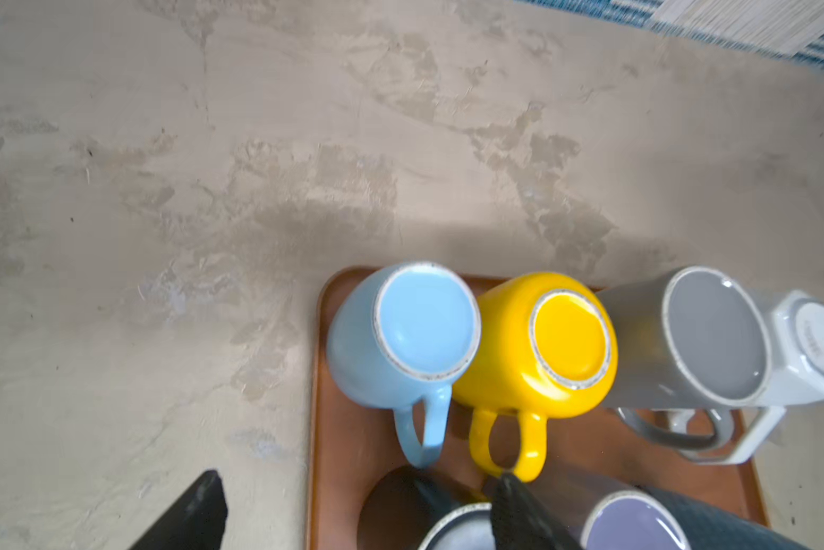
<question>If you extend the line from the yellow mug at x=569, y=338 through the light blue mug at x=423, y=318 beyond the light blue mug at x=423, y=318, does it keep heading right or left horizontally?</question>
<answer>Left</answer>
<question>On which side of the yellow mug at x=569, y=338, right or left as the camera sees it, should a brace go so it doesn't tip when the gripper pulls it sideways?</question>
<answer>Left</answer>
